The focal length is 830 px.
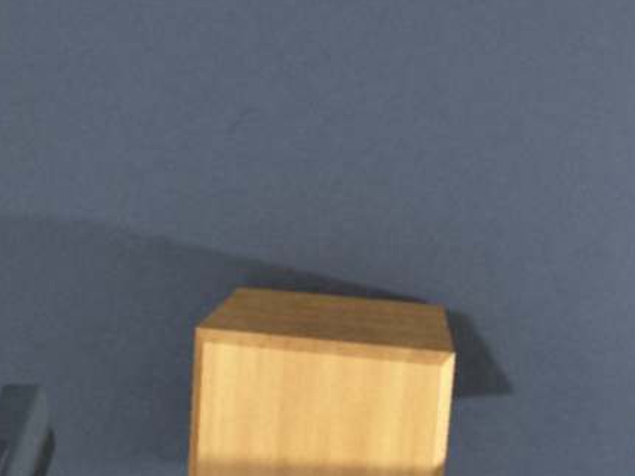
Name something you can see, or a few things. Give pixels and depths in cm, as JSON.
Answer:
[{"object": "cube", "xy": [319, 441], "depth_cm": 10.9}]

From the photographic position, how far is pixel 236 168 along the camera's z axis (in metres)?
0.140

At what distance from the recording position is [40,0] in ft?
0.458

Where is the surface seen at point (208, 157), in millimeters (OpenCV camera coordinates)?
(-18, -14, 140)

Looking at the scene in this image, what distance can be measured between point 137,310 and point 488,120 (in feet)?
0.221

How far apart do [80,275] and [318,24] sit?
59mm

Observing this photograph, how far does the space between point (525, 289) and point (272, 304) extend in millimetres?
42

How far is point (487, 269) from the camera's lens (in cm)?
13.8

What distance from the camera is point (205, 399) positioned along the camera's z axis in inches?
4.31

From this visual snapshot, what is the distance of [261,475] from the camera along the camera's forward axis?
11.0 cm

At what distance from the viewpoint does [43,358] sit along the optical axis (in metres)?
0.147

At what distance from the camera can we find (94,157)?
0.142 meters

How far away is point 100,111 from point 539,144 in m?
0.073

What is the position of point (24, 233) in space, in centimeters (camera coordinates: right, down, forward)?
(-5.2, -0.1, 14.5)

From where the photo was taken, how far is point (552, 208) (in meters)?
0.135
